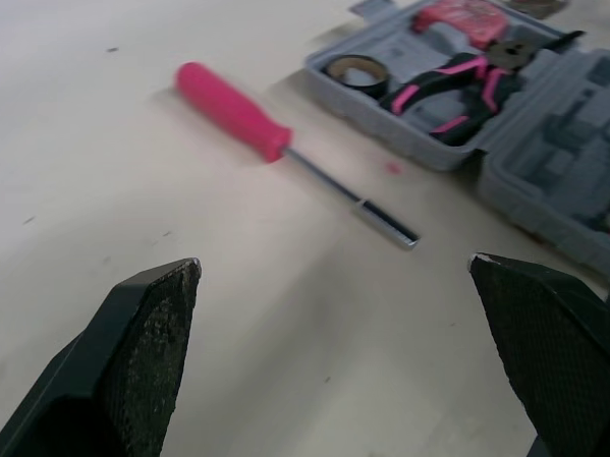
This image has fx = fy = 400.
From where the picture was taken, the spot at pixel (531, 23) is about 12.3 inches away.
From the viewpoint of this photo, the spot at pixel (334, 191) is 7.9 inches away.
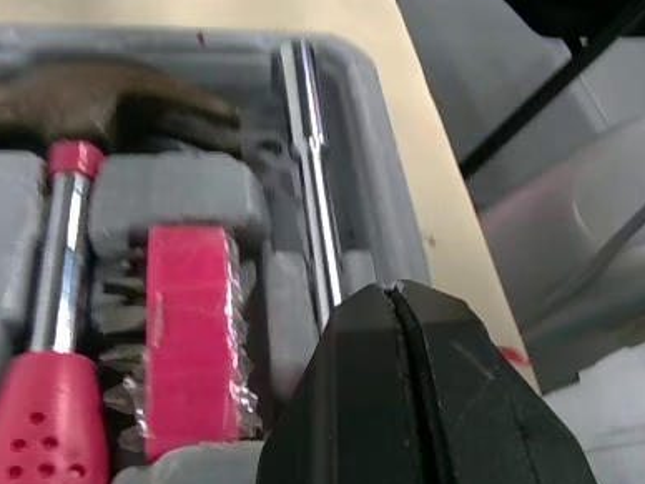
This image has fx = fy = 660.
From where the picture was taken, the spot at pixel (580, 218) is about 10.9 inches away.
From the viewpoint of this photo, the spot at pixel (408, 293) is 3.4 inches away.
